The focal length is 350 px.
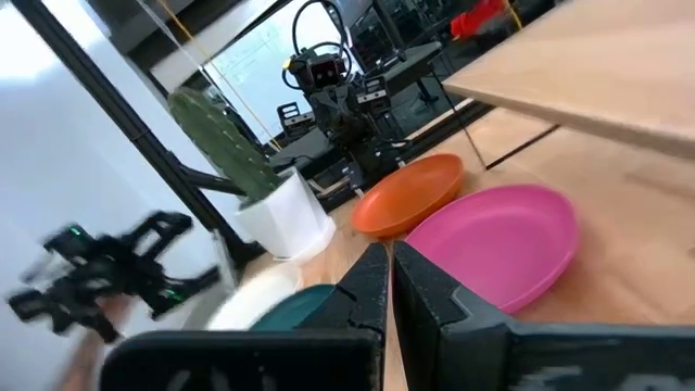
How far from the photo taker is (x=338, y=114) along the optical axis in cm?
53.0

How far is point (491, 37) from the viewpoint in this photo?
2387mm

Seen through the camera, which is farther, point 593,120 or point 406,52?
point 406,52

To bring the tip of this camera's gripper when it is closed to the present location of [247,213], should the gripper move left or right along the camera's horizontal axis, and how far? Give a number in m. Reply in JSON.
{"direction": "left", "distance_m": 0.187}

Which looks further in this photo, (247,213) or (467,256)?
(247,213)

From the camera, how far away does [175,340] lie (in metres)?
0.036

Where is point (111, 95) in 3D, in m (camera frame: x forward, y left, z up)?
(0.684, 0.474, 0.199)

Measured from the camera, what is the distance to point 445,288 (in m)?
0.074

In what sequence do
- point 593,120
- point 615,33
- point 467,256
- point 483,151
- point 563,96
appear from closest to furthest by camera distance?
point 593,120, point 563,96, point 615,33, point 467,256, point 483,151

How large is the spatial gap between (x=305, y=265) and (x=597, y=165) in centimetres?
44.6

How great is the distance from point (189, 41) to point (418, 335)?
2.916 m

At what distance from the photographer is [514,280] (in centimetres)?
31.9

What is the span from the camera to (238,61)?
2690 mm

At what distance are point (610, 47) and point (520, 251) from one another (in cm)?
18.9

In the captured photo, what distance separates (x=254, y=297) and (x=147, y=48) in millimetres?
2543

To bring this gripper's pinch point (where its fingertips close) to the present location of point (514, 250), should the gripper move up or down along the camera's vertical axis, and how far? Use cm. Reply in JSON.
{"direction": "down", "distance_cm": 3.5}

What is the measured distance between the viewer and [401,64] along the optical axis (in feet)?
3.442

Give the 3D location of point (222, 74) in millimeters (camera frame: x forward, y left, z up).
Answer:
(2695, 1008, 936)

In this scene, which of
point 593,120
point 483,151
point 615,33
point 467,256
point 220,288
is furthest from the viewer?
point 220,288

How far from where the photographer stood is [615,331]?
0.036m

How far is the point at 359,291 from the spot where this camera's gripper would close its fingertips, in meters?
0.038

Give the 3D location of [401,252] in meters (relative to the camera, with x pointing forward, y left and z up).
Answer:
(0.097, -0.013, -0.015)

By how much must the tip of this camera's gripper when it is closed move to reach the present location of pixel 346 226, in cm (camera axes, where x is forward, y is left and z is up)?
(54.5, 2.3, -3.6)

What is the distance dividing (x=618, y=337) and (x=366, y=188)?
2.344 ft

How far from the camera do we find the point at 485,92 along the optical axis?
32.5cm

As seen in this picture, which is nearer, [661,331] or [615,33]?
[661,331]

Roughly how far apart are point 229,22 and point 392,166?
233.5 cm
